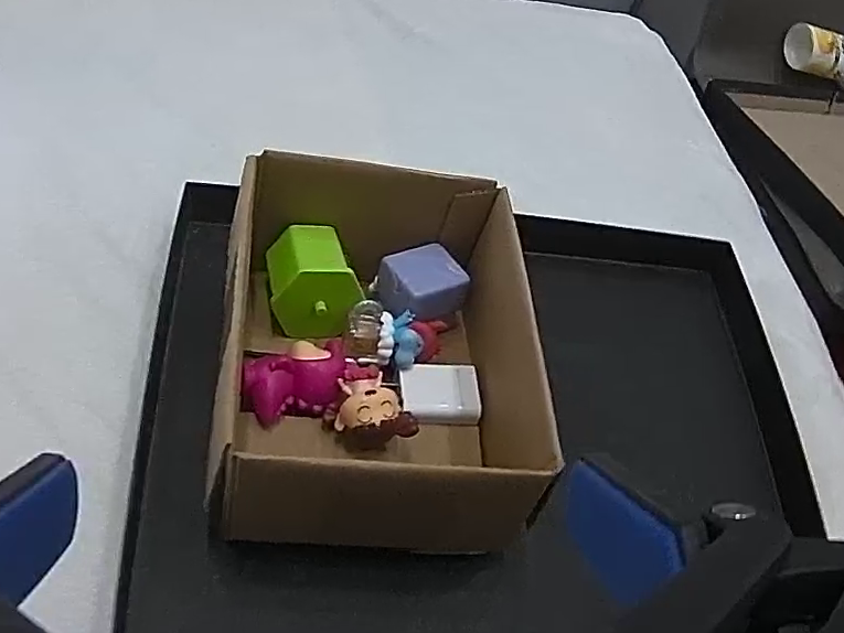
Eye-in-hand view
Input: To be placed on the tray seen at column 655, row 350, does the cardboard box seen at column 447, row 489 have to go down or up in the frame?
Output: up
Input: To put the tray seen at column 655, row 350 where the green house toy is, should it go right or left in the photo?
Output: left
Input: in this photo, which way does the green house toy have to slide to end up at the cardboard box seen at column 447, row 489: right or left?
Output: right
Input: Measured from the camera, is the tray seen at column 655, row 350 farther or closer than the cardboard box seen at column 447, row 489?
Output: farther
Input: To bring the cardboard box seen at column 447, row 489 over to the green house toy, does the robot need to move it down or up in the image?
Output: up
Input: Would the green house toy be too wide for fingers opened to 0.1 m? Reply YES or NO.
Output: NO.
